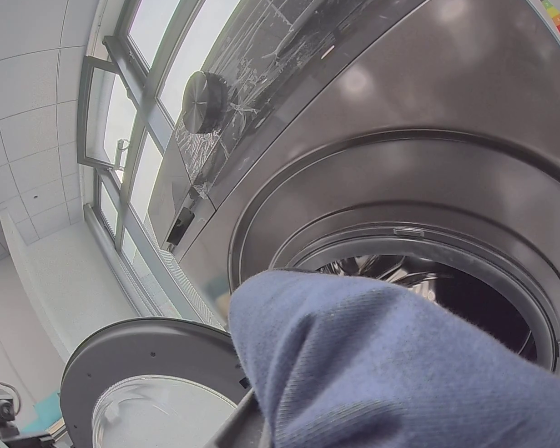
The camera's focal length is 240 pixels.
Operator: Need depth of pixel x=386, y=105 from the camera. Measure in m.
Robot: approximately 0.127 m
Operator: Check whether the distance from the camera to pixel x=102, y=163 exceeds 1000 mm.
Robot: yes
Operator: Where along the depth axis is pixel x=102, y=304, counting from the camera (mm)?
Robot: approximately 2934 mm
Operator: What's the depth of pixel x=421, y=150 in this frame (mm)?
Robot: approximately 127 mm
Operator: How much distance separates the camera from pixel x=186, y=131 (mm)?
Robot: approximately 252 mm
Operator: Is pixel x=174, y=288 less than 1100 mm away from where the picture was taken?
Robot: no
